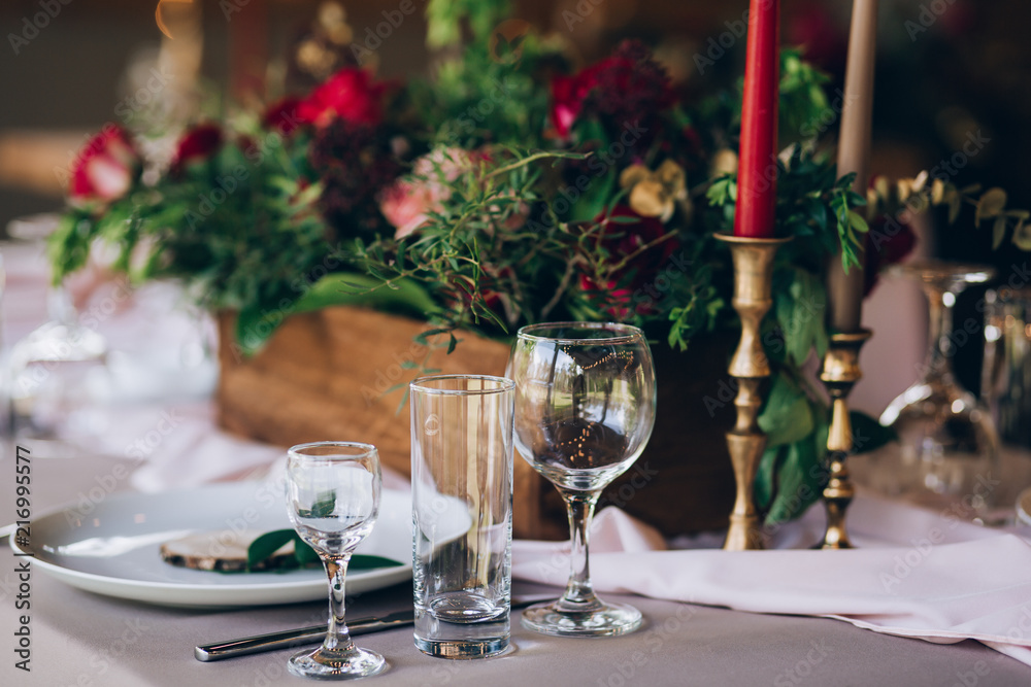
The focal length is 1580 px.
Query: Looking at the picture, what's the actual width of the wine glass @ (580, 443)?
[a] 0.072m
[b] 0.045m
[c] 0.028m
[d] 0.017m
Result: [a] 0.072m
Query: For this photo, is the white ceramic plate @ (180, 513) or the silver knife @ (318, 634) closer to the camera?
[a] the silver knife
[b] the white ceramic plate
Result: [a] the silver knife
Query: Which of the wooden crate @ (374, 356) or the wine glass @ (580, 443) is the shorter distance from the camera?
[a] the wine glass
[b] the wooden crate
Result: [a] the wine glass
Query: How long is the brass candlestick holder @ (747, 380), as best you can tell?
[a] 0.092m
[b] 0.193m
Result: [b] 0.193m
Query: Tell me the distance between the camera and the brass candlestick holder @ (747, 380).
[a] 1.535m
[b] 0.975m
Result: [b] 0.975m
